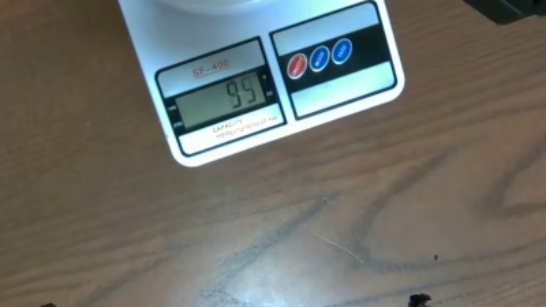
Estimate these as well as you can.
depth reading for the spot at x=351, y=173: 29.5 cm
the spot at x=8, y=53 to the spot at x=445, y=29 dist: 28.5 cm
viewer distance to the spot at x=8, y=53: 27.7 cm
